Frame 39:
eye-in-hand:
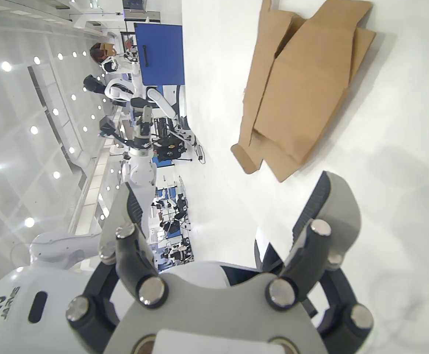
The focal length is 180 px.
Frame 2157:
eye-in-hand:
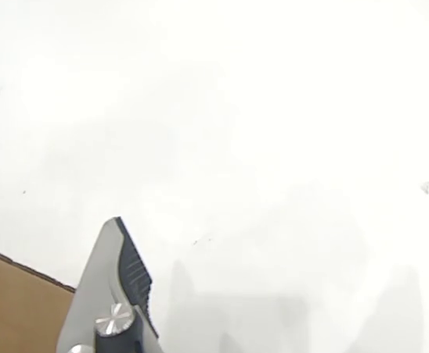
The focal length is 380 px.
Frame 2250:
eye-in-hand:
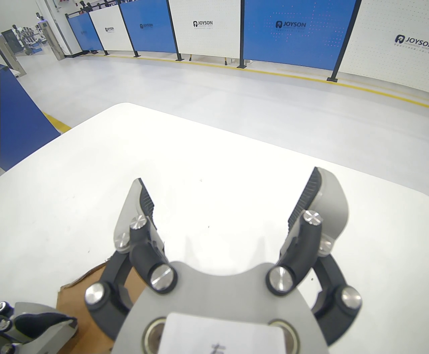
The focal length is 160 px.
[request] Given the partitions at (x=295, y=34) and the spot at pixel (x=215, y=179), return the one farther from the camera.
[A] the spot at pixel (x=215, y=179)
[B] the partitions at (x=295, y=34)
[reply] B
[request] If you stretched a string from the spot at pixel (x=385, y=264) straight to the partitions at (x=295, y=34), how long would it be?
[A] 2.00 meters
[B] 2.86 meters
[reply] B
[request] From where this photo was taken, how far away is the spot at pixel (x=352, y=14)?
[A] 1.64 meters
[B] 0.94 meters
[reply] A
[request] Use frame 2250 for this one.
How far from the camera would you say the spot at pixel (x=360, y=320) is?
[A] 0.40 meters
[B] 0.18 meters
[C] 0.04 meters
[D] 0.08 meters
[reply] B
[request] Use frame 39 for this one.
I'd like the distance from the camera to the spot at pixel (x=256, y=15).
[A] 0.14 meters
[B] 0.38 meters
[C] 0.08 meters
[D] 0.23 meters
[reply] D
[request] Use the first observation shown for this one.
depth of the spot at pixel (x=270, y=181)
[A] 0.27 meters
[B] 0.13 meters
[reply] A
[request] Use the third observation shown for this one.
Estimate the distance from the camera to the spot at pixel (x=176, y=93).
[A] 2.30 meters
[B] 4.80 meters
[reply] A
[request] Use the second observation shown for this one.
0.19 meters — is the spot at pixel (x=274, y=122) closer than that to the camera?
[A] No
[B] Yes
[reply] A
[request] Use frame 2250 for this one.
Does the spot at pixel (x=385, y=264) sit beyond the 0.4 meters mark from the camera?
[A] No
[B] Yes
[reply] A
